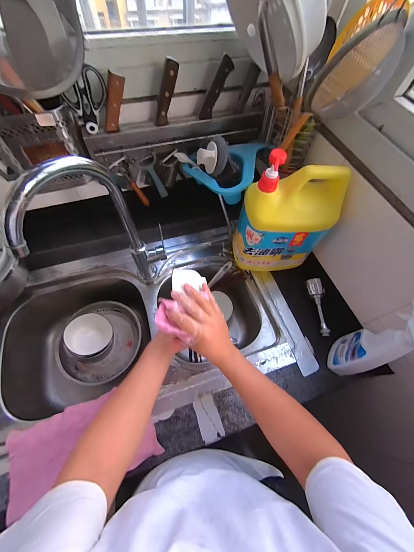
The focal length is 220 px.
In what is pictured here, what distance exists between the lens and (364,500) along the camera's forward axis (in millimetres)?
237

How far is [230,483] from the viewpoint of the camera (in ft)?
0.987

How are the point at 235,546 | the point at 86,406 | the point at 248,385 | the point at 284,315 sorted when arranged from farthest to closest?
the point at 284,315, the point at 86,406, the point at 248,385, the point at 235,546

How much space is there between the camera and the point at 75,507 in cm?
23.3

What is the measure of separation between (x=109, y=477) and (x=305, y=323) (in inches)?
20.51

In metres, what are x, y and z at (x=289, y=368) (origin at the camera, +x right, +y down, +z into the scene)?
(0.202, 0.229, 0.547)

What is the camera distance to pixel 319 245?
0.596 metres

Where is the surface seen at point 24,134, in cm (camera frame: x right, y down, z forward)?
(-35.8, -27.8, 43.6)

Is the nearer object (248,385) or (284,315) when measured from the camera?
(248,385)

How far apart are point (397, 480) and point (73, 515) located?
2.288 feet

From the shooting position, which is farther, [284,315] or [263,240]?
[284,315]

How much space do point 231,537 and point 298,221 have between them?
0.487 m

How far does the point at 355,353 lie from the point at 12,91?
0.818 meters

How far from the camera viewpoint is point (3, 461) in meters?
0.433

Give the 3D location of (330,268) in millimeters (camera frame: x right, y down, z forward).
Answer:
(327, -19, 589)

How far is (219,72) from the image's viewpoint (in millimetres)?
501

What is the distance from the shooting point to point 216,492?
0.283m

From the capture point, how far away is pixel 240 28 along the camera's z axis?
1.580 feet

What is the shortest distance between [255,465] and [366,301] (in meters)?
0.427

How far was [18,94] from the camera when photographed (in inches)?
15.71

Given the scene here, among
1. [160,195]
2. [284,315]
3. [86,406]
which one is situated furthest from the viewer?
[160,195]

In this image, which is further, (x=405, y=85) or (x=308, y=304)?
(x=308, y=304)

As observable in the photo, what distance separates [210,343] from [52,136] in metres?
0.522
